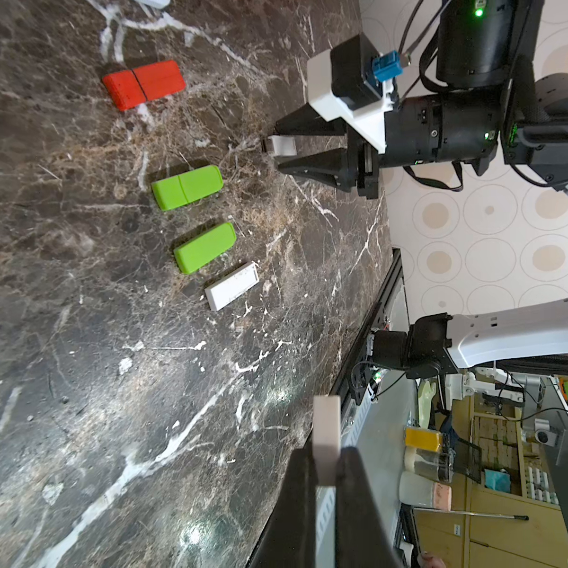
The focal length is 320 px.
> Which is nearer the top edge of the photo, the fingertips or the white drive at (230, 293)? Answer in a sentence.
The white drive at (230, 293) is nearer the top of the photo than the fingertips.
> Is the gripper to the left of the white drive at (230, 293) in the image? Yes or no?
no
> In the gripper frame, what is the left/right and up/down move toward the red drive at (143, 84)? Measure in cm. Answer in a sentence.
The in-plane displacement from the gripper axis to the red drive at (143, 84) amounts to 11.0 cm to the left and 10.2 cm up.
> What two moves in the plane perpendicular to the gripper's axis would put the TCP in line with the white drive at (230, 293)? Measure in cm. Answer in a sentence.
The sideways and vertical offset from the gripper's axis to the white drive at (230, 293) is 7.6 cm to the left and 3.6 cm down.
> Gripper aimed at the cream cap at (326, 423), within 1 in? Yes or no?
yes
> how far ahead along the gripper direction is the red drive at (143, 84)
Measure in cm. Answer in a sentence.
The along-axis distance from the fingertips to the red drive at (143, 84) works out to 16.3 cm.
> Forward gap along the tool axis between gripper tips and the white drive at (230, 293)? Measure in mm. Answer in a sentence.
The along-axis distance from the fingertips to the white drive at (230, 293) works out to 167 mm.
